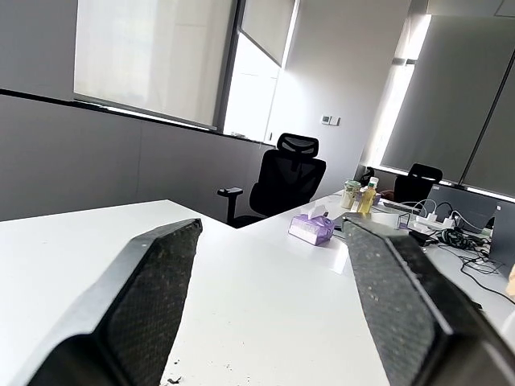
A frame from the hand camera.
Operator: Moving the purple tissue box @ <315, 231> so it sits at the yellow-capped bottle: farther from the camera, or closer to the camera?
Robot: farther
Operator: Determine whether the yellow-capped bottle must move left or right to become horizontally centred in the image.
Robot: left
Operator: Is the purple tissue box @ <315, 231> less than 20 centimetres in width?
Robot: Yes
